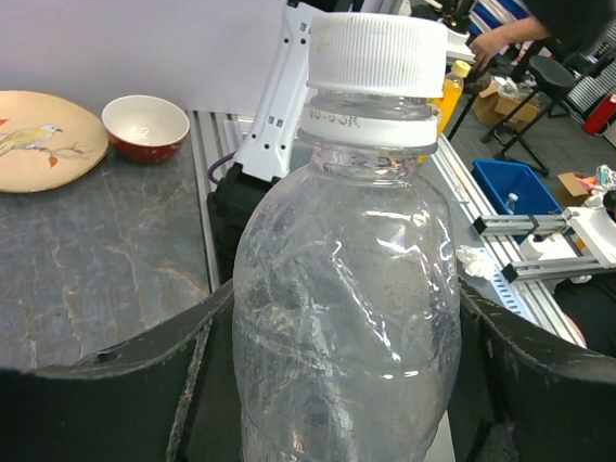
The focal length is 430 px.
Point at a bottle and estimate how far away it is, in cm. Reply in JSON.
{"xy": [347, 306], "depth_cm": 8.5}
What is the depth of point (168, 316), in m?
0.50
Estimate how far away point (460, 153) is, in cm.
266.8
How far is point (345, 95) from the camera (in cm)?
8.5
